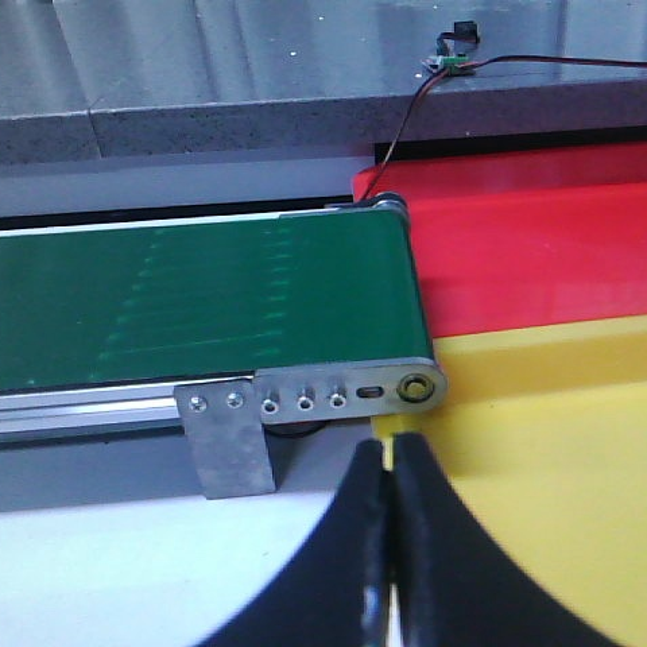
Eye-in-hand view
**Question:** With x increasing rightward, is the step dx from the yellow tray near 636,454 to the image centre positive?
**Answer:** No

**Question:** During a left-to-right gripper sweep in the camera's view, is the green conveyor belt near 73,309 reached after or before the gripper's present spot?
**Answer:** Before

